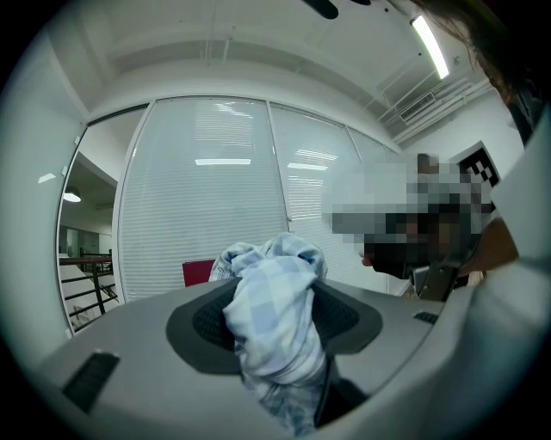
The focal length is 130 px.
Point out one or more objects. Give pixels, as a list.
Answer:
- cloth [277,319]

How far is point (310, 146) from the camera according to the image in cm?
105.1

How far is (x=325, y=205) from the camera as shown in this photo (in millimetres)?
961

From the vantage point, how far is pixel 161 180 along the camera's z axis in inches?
24.12

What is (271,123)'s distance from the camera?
3.120ft

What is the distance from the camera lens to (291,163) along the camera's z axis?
0.940 meters

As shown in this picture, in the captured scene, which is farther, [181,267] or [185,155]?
[185,155]

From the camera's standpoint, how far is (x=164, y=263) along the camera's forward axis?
0.556 metres

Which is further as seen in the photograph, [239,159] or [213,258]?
[239,159]

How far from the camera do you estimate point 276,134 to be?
0.959 m

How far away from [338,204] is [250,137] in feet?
2.856

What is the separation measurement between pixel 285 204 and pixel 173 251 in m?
0.720

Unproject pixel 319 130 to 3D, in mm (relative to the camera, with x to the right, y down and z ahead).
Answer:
(461, -926, 1160)

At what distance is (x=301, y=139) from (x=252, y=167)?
1.852 feet

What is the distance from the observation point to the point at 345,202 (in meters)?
1.047

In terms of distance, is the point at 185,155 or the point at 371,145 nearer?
the point at 185,155

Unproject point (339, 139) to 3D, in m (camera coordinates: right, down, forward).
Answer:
(0.719, -0.891, 1.238)

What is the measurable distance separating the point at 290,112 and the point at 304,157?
59.0 cm
